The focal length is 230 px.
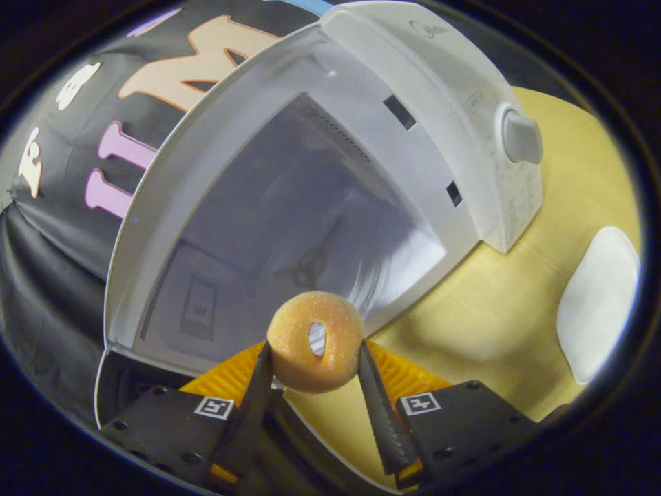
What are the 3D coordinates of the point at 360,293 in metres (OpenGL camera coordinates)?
(0.032, -0.054, -0.227)

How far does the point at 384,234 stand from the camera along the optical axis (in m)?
0.24

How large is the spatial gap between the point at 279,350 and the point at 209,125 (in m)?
0.14

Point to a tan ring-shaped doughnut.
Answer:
(314, 341)

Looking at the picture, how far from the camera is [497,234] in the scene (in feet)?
0.52

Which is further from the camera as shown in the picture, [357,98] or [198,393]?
[357,98]

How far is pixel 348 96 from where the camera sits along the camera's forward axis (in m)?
0.09

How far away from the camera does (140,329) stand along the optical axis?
119 millimetres

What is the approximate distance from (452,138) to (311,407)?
0.35m

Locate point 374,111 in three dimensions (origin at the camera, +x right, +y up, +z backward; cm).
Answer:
(2.6, 8.3, -9.6)

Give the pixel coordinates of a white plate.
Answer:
(597,304)

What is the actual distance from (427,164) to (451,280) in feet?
0.48

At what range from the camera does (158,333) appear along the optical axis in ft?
0.47

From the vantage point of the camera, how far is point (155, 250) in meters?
0.10

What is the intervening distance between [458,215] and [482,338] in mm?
132

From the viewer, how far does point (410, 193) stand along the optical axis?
0.14m

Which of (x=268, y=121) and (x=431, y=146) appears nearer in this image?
(x=268, y=121)

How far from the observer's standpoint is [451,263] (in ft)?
0.65

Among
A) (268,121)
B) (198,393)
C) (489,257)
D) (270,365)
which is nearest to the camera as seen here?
(198,393)
